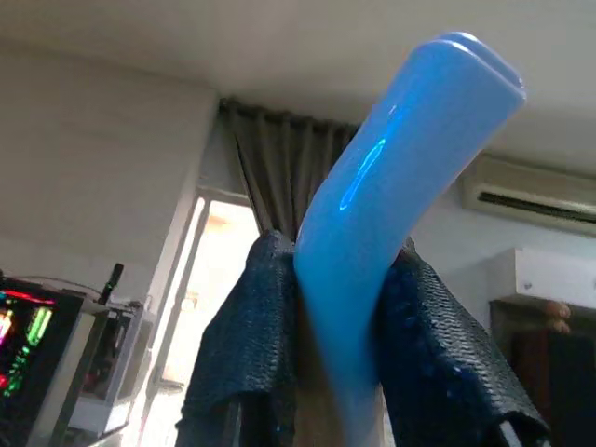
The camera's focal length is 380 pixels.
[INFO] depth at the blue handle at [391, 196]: 2.9 inches
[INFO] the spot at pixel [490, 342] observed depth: 2.5 inches
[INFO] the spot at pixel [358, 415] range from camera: 3.1 inches
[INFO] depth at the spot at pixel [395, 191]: 2.9 inches
